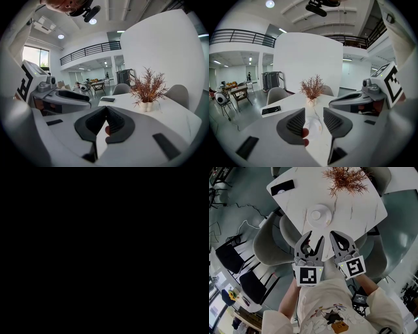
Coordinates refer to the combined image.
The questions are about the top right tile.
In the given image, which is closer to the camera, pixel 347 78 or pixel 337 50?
pixel 337 50

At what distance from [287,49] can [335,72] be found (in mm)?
2420

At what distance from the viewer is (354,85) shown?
320.5cm

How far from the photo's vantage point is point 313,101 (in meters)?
0.421

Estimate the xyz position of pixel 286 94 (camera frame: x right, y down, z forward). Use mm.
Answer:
(-507, 209, 816)

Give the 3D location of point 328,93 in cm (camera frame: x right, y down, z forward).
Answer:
(26.8, 19.9, 90.0)

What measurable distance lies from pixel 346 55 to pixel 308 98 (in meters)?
3.721

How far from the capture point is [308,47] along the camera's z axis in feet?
4.983

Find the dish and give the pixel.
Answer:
(319,133)

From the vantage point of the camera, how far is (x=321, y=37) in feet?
4.221

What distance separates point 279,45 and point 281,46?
279 mm

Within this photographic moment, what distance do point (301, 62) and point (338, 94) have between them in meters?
3.122

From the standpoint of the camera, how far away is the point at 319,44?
1.365m

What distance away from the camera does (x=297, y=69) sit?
1.866 m

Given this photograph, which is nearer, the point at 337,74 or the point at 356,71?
the point at 337,74

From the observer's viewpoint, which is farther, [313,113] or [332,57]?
[332,57]

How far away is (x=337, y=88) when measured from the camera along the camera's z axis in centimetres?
140.5

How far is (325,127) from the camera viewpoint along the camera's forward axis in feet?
0.777
